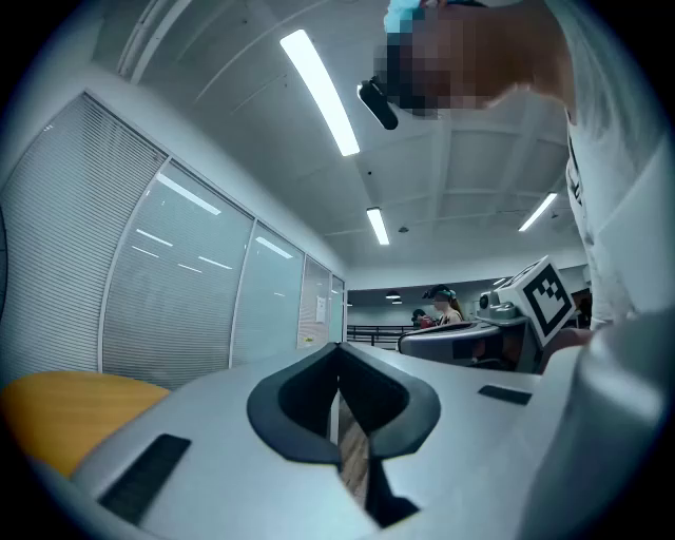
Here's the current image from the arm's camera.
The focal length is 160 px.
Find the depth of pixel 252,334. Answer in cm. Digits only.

152.9

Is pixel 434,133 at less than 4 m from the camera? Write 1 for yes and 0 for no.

1

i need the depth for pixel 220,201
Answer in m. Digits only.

1.268

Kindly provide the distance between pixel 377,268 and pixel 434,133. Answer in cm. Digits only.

300.1

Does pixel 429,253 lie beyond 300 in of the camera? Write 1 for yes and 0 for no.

0

